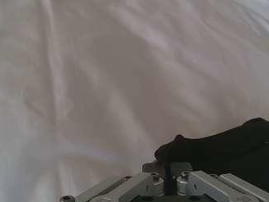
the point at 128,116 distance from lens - 0.24m.
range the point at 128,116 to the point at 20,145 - 0.08m.
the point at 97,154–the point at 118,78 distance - 0.09m.
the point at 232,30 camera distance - 0.46m.
